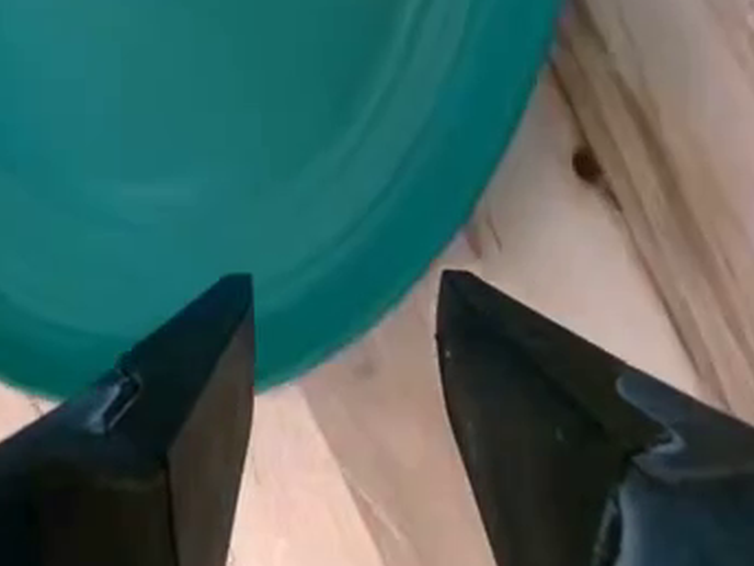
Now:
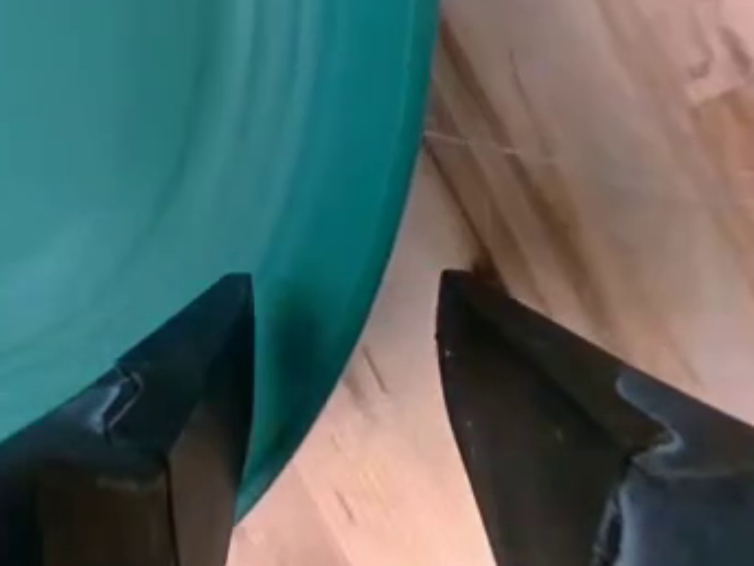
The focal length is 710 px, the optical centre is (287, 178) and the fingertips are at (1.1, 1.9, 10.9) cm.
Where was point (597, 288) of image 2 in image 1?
[674, 175]
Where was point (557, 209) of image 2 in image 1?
[646, 110]
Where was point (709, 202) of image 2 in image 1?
out of view
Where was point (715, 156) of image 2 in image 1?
out of view
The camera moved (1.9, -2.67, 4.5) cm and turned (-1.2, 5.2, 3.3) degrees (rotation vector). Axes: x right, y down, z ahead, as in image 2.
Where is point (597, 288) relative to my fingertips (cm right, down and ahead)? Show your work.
Same point in image 1: (674, 175)
Lens distortion: small
With the camera's turn undone = (674, 175) rotated by (1.2, -5.2, -3.3) degrees = (593, 141)
Shift in y = 141 - 288 = -147 px
Pixels from centre = 141 - 178 = -37 px
Depth = (focal length * move down - pixels from centre * move ahead) / shift = (710 * (-2.67) - (-37) * 4.5) / (-147) = (-1895.7 - (-166.5)) / (-147) = -1729.2 / (-147) = 11.8 cm
Right of the camera = (x - centre x) * depth / focal length = (597 - 287) * 11.8 / 710 = 5.2 cm
Down from the camera = (y - centre y) * depth / focal length = (288 - 178) * 11.8 / 710 = 1.8 cm
Offset = (right, down, depth) - fingertips = (5.2, 1.8, 11.8) - (1.1, 1.9, 10.9) = (4.1, -0.1, 0.9) cm
Between the fingers? maybe
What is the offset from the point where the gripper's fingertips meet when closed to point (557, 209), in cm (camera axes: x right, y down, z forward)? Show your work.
Same point in image 1: (646, 110)
Lens distortion: small
With the camera's turn undone = (646, 110) rotated by (1.2, -5.2, -3.3) degrees = (565, 80)
Shift in y = 80 - 209 = -129 px
Pixels from centre = 80 - 178 = -98 px
Depth = (focal length * move down - pixels from centre * move ahead) / shift = (710 * (-2.67) - (-98) * 4.5) / (-129) = (-1895.7 - (-441)) / (-129) = -1454.7 / (-129) = 11.3 cm
Right of the camera = (x - centre x) * depth / focal length = (557 - 287) * 11.3 / 710 = 4.3 cm
Down from the camera = (y - centre y) * depth / focal length = (209 - 178) * 11.3 / 710 = 0.5 cm
Offset = (right, down, depth) - fingertips = (4.3, 0.5, 11.3) - (1.1, 1.9, 10.9) = (3.2, -1.4, 0.4) cm
Between the fingers? maybe
